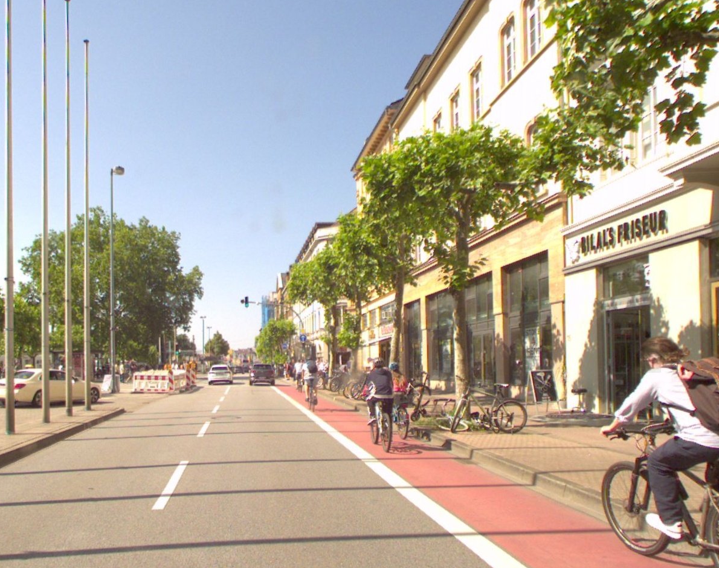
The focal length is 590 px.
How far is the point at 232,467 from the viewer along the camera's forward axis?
800cm

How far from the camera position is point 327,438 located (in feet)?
37.8

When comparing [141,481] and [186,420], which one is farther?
[186,420]

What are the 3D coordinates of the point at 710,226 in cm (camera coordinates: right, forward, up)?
(655, 1327, 98)

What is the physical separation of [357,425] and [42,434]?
728 cm

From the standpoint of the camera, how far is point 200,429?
12.4 m

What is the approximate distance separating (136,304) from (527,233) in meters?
43.0

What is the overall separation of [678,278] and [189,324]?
5097cm

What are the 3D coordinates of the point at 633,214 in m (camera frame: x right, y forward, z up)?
(6.15, 15.75, 1.49)

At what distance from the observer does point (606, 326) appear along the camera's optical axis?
1662 centimetres

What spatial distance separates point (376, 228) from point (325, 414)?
6.44 m

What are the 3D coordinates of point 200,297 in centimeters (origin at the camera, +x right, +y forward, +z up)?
(-1743, 6169, -133)

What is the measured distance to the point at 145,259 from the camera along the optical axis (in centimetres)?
5883

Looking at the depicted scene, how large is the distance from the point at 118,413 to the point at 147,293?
43.3m

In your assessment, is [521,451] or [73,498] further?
[521,451]

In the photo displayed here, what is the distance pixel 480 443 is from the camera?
10.5m

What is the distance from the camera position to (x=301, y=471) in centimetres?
782

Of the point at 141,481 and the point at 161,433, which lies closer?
the point at 141,481

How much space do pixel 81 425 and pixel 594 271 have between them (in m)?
13.7

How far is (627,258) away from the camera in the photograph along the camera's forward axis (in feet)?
52.6

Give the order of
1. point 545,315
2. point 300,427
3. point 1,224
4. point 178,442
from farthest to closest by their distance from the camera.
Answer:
point 545,315
point 300,427
point 1,224
point 178,442

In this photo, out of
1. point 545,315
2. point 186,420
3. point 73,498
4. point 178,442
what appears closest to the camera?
point 73,498

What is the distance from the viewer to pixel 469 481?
7.71 meters
